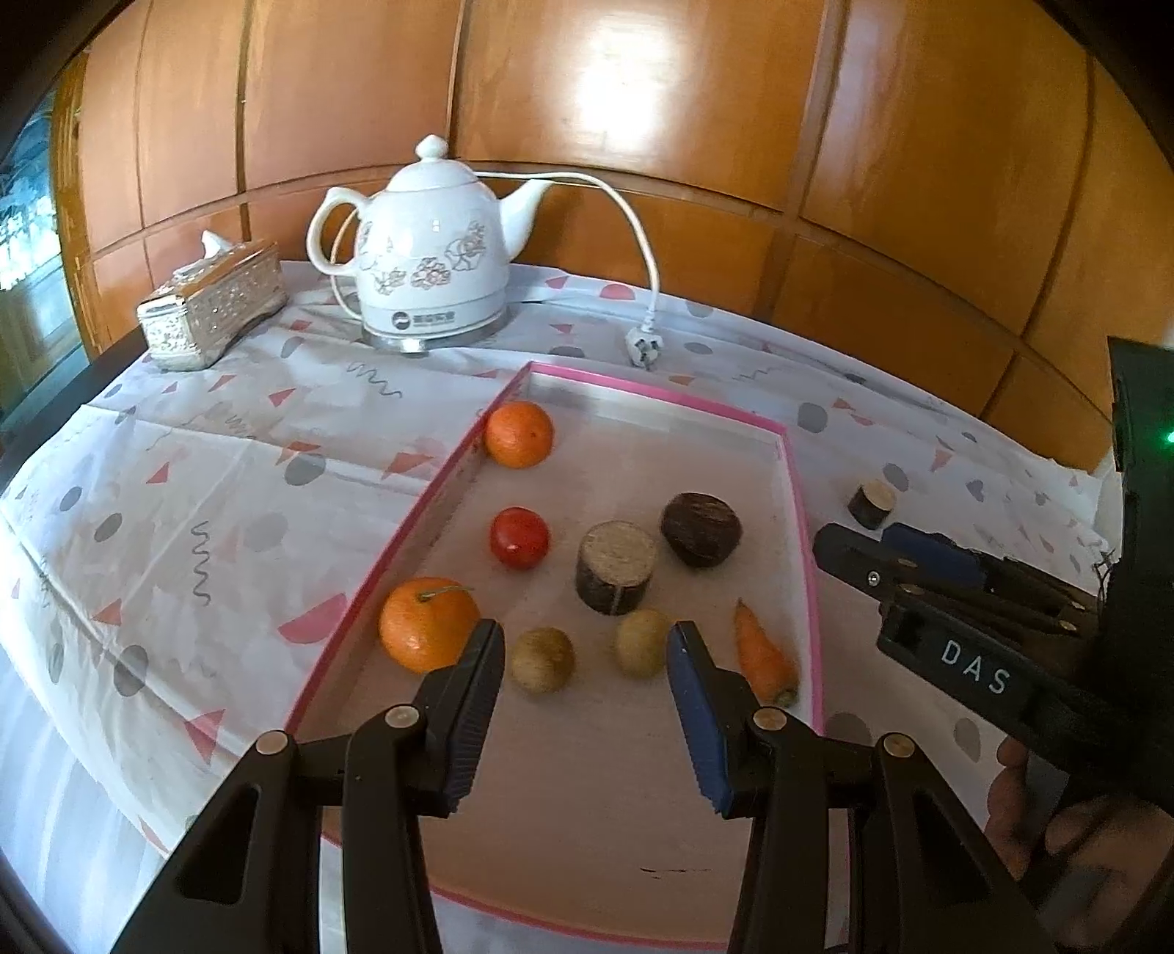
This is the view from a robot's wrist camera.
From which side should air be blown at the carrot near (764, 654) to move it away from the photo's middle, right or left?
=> Left.
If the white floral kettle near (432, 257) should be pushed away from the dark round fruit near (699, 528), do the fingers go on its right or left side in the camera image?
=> Right.
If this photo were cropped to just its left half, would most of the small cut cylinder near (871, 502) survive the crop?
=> No.
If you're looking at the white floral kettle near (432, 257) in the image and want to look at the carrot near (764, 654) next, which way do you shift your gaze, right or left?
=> Right.
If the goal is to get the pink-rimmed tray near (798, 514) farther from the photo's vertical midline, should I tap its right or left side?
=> Left.
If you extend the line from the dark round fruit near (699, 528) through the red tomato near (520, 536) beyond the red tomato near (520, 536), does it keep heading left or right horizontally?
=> Left.
